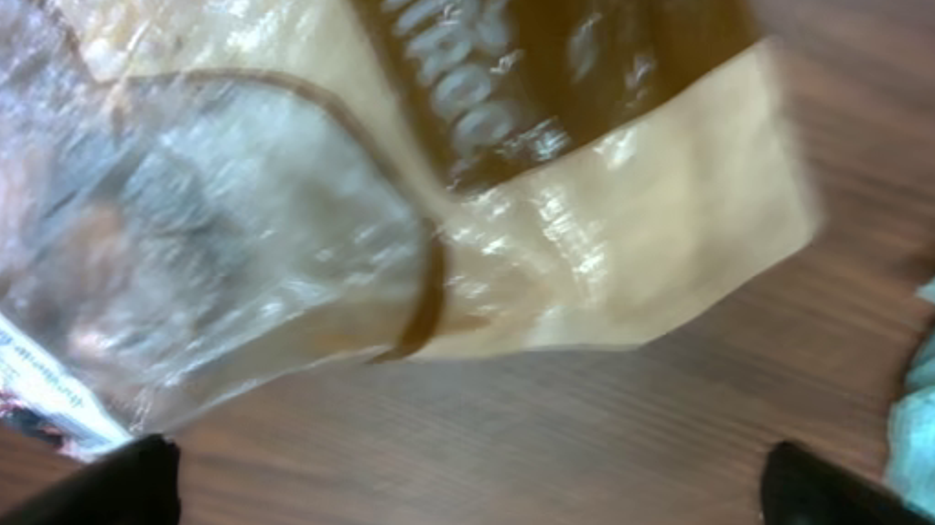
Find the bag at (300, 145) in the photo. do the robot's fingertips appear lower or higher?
lower
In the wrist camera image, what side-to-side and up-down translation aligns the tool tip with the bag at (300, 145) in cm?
3.8 cm to the left, then 4.1 cm up
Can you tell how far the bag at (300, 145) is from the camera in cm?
approx. 12.1 cm
